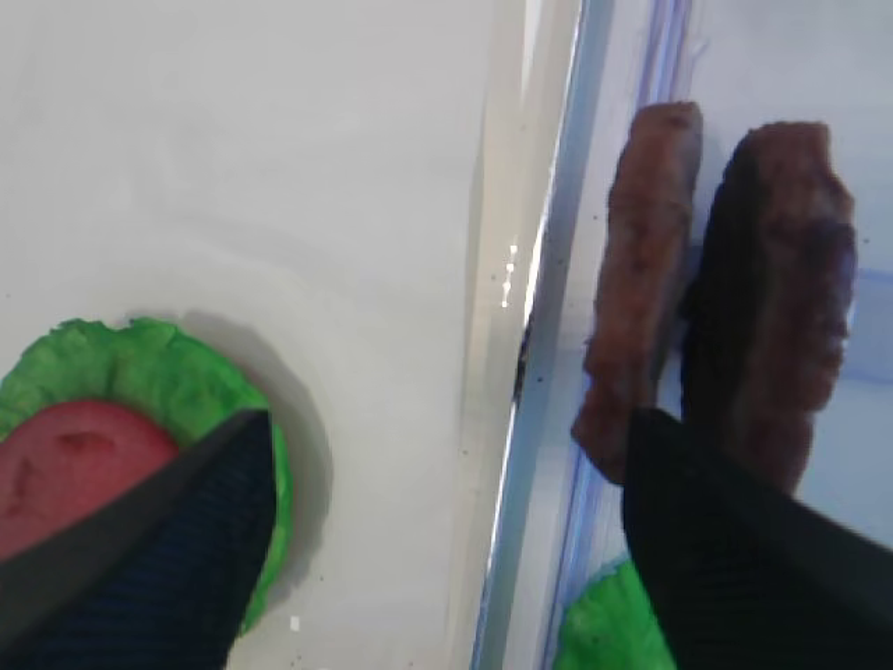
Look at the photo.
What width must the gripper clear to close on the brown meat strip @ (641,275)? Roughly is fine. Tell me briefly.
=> It measures about 15 mm.
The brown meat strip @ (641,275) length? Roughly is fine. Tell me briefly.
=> 82 mm or so.
